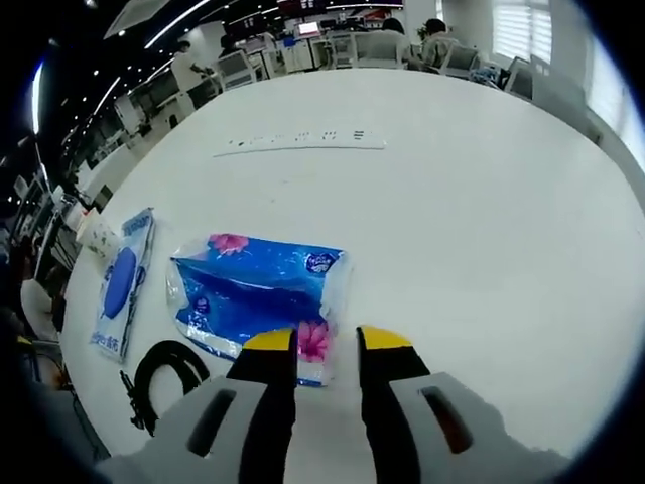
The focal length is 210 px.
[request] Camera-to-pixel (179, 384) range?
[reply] Maybe 11.7 centimeters.
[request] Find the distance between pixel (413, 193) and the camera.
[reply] Pixel (413, 193) sits about 19.7 centimeters away.
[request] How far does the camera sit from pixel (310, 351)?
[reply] I'd estimate 12.7 centimeters.
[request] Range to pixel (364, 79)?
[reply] Looks like 48.8 centimeters.
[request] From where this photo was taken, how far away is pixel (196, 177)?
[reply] Depth: 29.2 centimeters.
